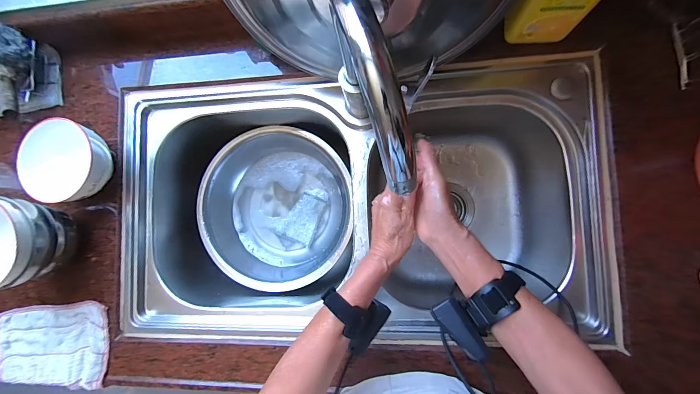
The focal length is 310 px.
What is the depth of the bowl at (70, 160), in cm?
51.4
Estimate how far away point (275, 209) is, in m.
0.622
